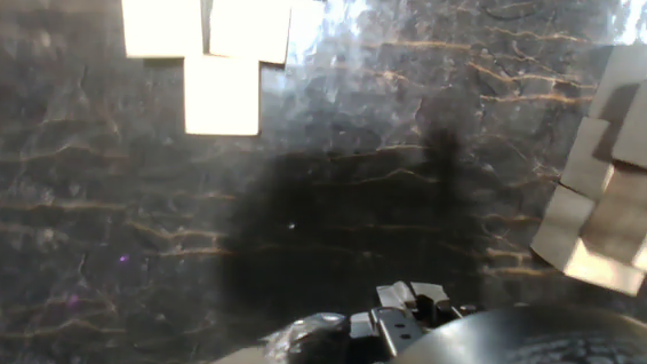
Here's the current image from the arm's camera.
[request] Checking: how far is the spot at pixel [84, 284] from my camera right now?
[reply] Approx. 0.424 m
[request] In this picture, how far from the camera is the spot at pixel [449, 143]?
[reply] Approx. 0.417 m
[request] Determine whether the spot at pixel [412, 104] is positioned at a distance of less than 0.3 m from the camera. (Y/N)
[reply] N
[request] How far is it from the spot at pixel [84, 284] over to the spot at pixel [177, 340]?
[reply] Approx. 0.090 m
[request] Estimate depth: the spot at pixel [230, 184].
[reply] Approx. 0.413 m
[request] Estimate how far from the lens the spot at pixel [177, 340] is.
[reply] Approx. 0.439 m
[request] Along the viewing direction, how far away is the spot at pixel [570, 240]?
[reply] Approx. 0.388 m
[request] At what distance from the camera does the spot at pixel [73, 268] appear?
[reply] Approx. 0.421 m
